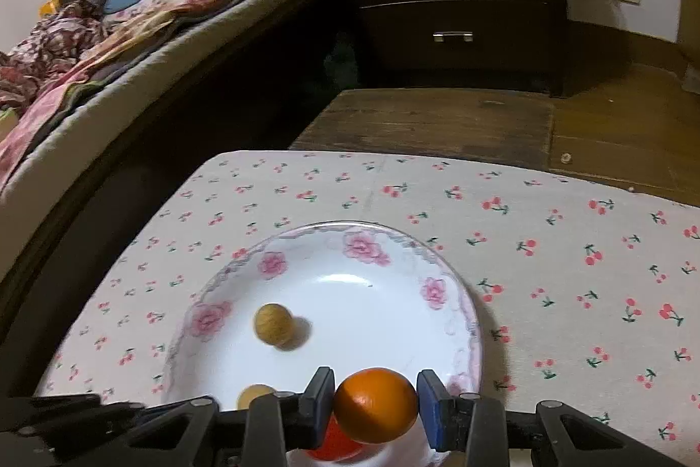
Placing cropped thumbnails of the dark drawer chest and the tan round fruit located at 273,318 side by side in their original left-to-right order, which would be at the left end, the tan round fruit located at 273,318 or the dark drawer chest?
The tan round fruit.
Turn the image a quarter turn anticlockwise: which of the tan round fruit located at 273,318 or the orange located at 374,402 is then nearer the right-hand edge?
The orange.
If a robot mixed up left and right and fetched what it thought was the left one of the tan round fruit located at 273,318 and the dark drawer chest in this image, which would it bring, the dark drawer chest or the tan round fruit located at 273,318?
The dark drawer chest.
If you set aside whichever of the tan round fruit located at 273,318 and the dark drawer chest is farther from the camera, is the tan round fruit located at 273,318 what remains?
Yes.
